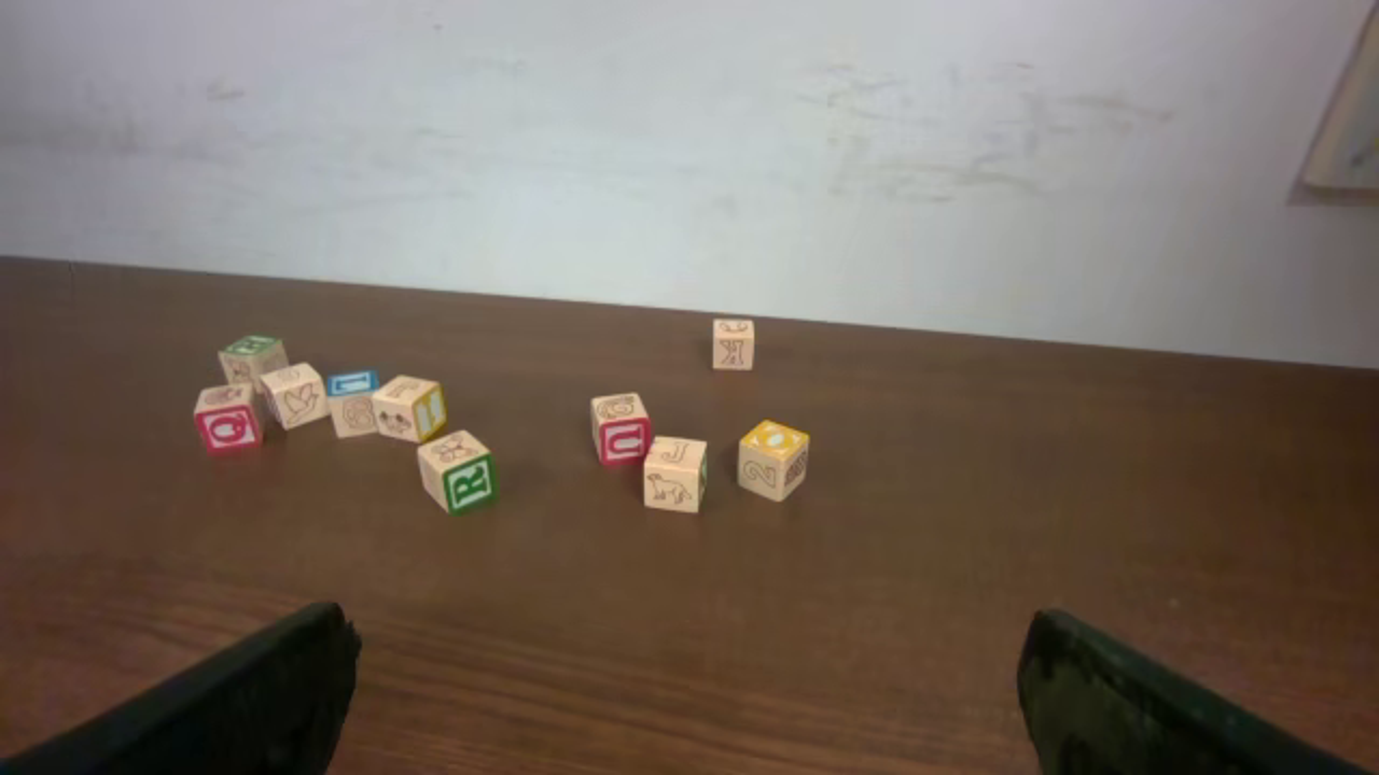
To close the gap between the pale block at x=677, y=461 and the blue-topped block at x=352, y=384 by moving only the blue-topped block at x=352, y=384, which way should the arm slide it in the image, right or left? right
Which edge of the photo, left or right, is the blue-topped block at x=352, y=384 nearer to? left
